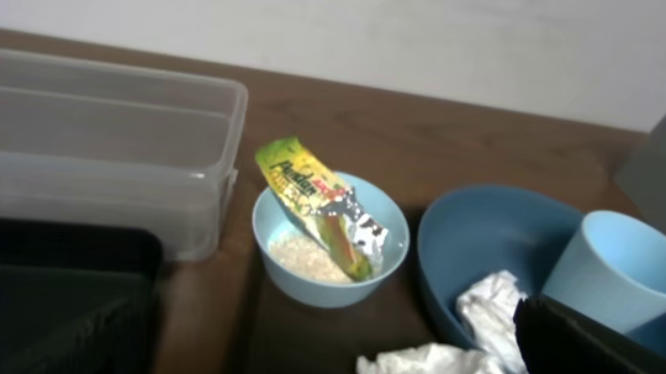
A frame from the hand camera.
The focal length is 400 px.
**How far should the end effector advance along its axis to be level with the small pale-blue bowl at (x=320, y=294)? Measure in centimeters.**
13.7

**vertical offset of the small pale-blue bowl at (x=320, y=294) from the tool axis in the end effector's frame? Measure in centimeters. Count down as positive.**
11.8

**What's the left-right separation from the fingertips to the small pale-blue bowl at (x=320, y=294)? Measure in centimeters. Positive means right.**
-0.5

